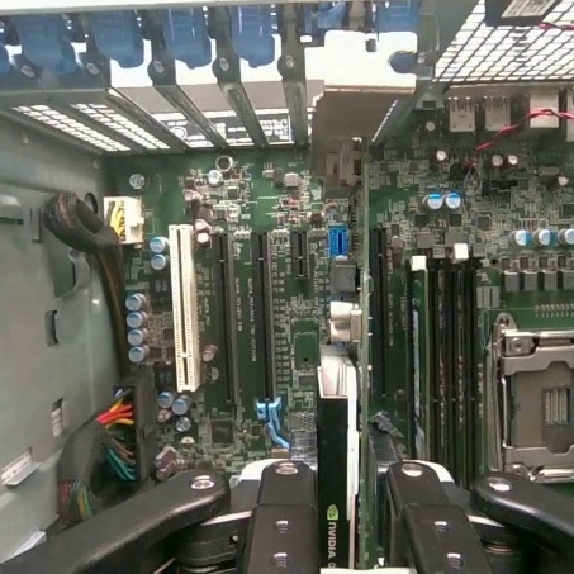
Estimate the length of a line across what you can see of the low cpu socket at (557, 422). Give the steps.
Physical size: about 8.3 cm
Edge pixels: (556, 330), (558, 481)
Apparent size = sqrt((558 - 556)^2 + (481 - 330)^2) = 151 px
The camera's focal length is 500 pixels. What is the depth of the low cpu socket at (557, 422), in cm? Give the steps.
Distance = focal length * physical size / apparent size = 500 * 8.3 / 151 = 27.5 cm
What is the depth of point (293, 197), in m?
0.265
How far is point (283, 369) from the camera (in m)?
0.270
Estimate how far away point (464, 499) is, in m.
0.102
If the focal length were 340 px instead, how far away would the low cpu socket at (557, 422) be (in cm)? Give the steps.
Distance = focal length * physical size / apparent size = 340 * 8.3 / 151 = 18.7 cm
